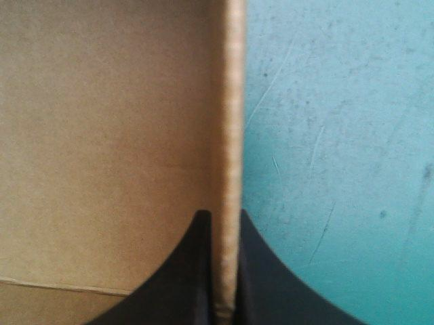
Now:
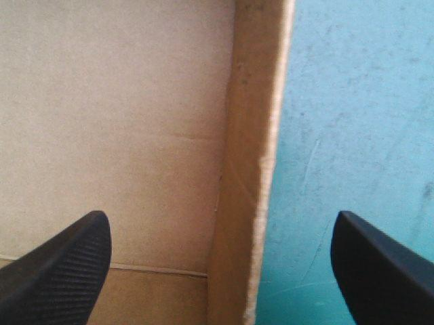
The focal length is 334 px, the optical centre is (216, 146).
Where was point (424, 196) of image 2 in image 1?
[425, 178]
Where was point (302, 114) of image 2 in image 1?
[307, 102]
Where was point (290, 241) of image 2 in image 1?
[298, 222]
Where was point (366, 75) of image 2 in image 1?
[366, 65]
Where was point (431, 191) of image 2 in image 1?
[431, 173]
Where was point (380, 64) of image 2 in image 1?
[378, 55]
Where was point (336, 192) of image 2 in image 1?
[341, 175]
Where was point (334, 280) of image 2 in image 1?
[341, 259]
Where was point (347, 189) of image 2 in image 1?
[351, 172]
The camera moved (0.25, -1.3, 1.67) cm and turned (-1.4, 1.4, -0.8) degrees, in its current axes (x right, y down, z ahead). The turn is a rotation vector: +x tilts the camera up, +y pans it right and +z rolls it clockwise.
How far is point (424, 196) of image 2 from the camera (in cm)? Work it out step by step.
Match in image 1: (425, 178)
Lens distortion: small
Without the rotation = (425, 178) rotated by (1.4, -1.4, 0.8) degrees = (413, 172)
Parallax in y = 172 - 196 = -24 px
Pixels from centre = 172 - 146 = 26 px
Depth = (focal length · move down - pixels from centre · move ahead) / parallax = (334 · (-1.3) - 26 · 1.67) / (-24) = (-434.2 - 43.42) / (-24) = -477.62 / (-24) = 19.9 cm
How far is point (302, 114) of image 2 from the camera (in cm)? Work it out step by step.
Match in image 1: (307, 102)
Lens distortion: small
Without the rotation = (307, 102) rotated by (1.4, -1.4, 0.8) degrees = (299, 95)
Parallax in y = 95 - 114 = -19 px
Pixels from centre = 95 - 146 = -51 px
Depth = (focal length · move down - pixels from centre · move ahead) / parallax = (334 · (-1.3) - (-51) · 1.67) / (-19) = (-434.2 - (-85.17)) / (-19) = -349.03 / (-19) = 18.4 cm
